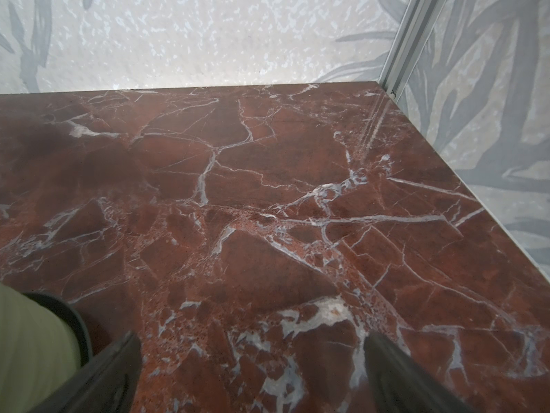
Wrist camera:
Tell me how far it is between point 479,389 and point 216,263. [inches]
roughly 7.3 in

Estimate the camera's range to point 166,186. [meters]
Roughly 0.230 m from the viewpoint.

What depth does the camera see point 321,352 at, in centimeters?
Depth: 15.7 cm.

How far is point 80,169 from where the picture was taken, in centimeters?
Looks like 23.3 cm.

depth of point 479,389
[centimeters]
Maybe 15.6 cm.

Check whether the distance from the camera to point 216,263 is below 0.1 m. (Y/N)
N

